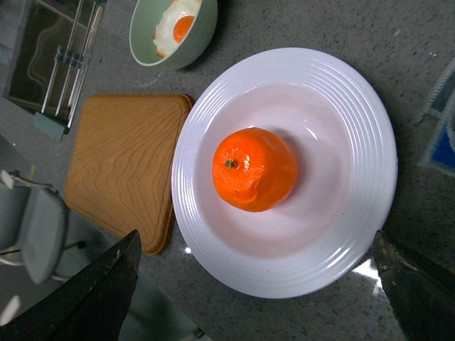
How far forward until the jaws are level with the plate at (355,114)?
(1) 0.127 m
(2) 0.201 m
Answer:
(1) 0.127 m
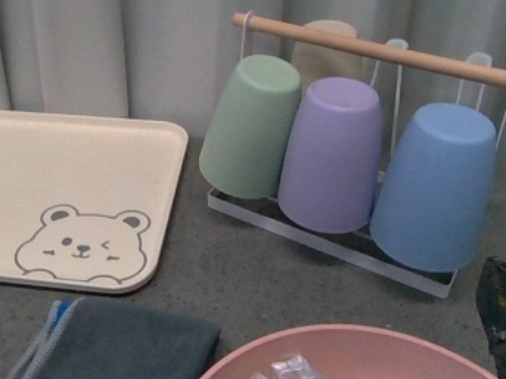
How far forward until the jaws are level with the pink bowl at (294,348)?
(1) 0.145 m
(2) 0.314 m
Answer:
(1) 0.145 m
